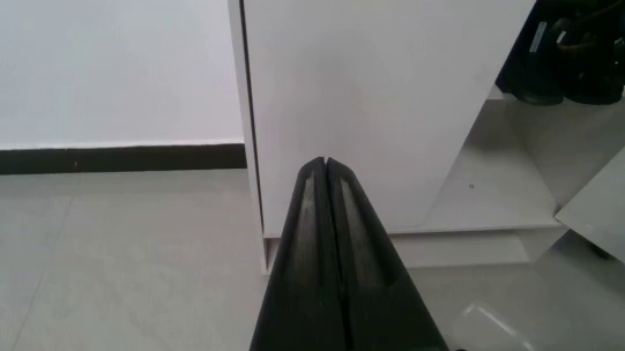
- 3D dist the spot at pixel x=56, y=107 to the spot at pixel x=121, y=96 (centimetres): 10.6
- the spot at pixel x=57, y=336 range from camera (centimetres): 49.3
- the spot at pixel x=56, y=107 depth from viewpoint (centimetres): 55.6
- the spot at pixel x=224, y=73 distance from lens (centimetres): 54.2
